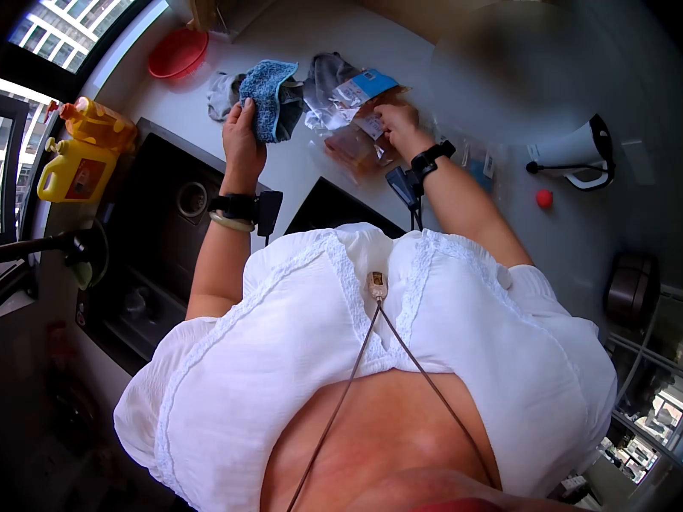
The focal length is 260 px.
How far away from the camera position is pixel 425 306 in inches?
7.09

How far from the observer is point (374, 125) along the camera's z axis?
18.47 inches

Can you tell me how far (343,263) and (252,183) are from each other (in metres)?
0.240

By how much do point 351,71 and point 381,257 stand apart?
1.486 ft

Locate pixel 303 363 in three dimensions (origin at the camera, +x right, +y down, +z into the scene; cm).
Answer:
(-2.4, 6.7, 15.4)

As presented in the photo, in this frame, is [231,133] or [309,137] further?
[309,137]

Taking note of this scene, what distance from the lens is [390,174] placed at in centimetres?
39.8

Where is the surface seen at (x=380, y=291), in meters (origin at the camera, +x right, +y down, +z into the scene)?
(0.033, 0.029, 0.216)

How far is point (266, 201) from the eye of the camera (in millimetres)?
377

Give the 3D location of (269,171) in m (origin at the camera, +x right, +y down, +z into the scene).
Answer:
(-0.147, -0.174, 0.508)

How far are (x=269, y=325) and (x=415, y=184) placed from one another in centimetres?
30.2

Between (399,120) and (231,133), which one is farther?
(399,120)

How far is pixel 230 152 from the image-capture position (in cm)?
33.2

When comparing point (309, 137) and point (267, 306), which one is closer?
point (267, 306)

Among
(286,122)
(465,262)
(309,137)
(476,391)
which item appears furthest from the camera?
(309,137)

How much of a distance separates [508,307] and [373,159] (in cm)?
39.5

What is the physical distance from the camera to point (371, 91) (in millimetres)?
446

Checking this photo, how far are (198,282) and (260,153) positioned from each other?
21.5cm

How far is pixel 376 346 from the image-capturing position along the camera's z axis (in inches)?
6.91

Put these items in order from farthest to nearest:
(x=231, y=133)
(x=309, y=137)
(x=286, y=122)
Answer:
1. (x=309, y=137)
2. (x=286, y=122)
3. (x=231, y=133)

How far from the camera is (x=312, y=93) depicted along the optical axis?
485 mm

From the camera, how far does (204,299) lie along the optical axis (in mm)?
329

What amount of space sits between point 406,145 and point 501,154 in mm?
342
